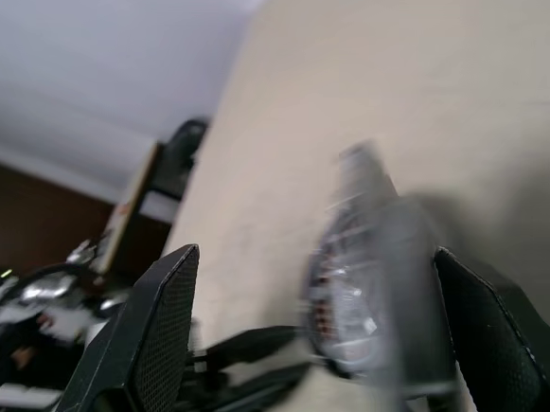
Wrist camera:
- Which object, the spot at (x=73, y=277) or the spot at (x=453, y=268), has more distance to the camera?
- The spot at (x=73, y=277) is further away.
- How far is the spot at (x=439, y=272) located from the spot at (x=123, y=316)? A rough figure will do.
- I'd say 74 millimetres.
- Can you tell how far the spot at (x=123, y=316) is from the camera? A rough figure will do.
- Its depth is about 70 millimetres.
